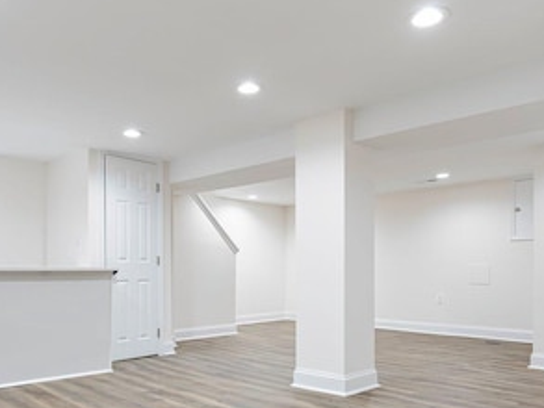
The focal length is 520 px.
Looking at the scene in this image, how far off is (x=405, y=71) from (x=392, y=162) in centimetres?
276

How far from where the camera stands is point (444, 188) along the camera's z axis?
8.20 meters

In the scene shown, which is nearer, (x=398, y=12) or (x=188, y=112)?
(x=398, y=12)

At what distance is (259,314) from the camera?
373 inches

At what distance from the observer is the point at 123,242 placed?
5.75m

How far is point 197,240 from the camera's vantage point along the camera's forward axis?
7.53m

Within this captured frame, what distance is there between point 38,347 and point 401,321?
19.3 feet

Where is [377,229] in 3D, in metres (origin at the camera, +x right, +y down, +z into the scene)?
(1.75, 0.47, 8.93)

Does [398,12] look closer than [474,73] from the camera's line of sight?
Yes

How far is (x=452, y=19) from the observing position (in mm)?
2911

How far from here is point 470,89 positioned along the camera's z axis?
12.2ft

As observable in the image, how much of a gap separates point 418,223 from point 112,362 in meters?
5.30

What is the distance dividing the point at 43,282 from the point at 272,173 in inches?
101

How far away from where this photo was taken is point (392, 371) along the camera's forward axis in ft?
16.3

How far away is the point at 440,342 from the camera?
710cm

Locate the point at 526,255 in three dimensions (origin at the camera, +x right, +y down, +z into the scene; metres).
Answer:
(3.41, 0.73, 7.29)

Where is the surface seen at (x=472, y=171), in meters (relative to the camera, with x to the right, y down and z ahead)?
(2.53, -0.37, 6.97)

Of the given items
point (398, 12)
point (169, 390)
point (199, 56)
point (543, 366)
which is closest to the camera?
point (398, 12)

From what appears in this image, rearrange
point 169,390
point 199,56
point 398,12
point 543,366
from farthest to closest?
point 543,366
point 169,390
point 199,56
point 398,12

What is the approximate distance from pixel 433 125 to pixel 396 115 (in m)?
0.30

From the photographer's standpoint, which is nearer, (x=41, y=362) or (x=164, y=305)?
(x=41, y=362)

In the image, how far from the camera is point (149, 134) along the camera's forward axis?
202 inches

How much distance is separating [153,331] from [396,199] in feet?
15.5
